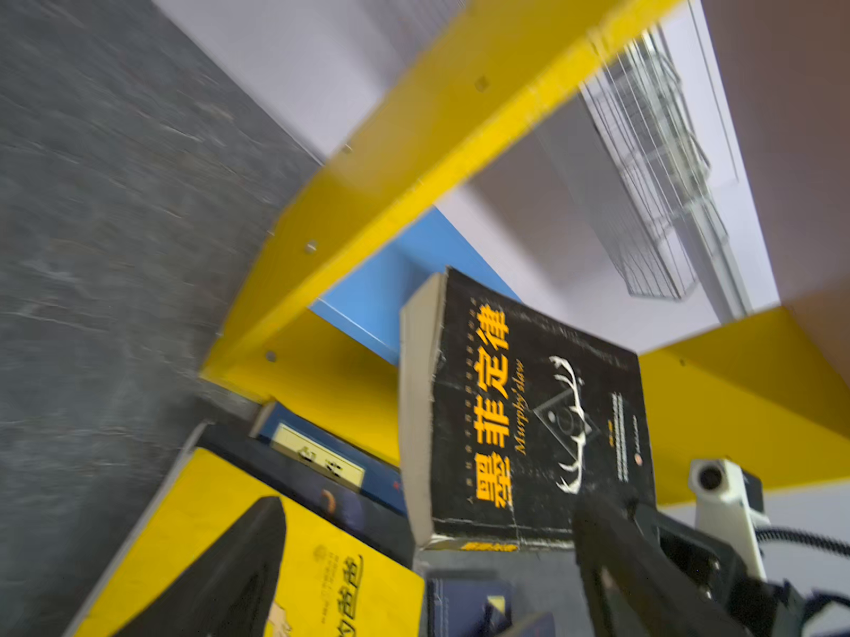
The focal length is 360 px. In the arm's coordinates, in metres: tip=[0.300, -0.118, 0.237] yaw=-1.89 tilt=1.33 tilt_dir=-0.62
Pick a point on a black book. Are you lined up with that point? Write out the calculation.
Black book: at (526, 428)
Where the gripper would land if lowered vertically: (157, 579)
Gap right in the picture ≈ 0.128 m
Gap up in the picture ≈ 0.074 m
Picture right, in the arm's axes = (cos(yaw), sin(yaw)) = (cos(-1.89), sin(-1.89)) = (-0.314, -0.949)
Picture up, in the arm's axes = (-sin(yaw), cos(yaw)) = (0.949, -0.314)
Move = gap right × picture right + gap up × picture up = 0.128 × (-0.314, -0.949) + 0.074 × (0.949, -0.314) = (0.030, -0.145) m
Goal = tip + move = (0.300, -0.118) + (0.030, -0.145) = (0.330, -0.263) m
Length of the move = √(0.030² + (-0.145)²) = 0.148 m
Lined up (within 0.02 m)? 0.148 ≥ 0.02, so no
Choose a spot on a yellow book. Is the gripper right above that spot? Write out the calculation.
Yellow book: at (346, 591)
Where the gripper would land if lowered vertically: (157, 579)
Gap right in the picture ≈ 0.122 m
Gap up in the picture ≈ 0.004 m
Picture right, in the arm's axes = (cos(yaw), sin(yaw)) = (cos(-1.89), sin(-1.89)) = (-0.314, -0.949)
Picture up, in the arm's axes = (-sin(yaw), cos(yaw)) = (0.949, -0.314)
Move = gap right × picture right + gap up × picture up = 0.122 × (-0.314, -0.949) + 0.004 × (0.949, -0.314) = (-0.035, -0.117) m
Goal = tip + move = (0.300, -0.118) + (-0.035, -0.117) = (0.265, -0.235) m
Length of the move = √((-0.035)² + (-0.117)²) = 0.122 m
Lined up (within 0.02 m)? 0.122 ≥ 0.02, so no
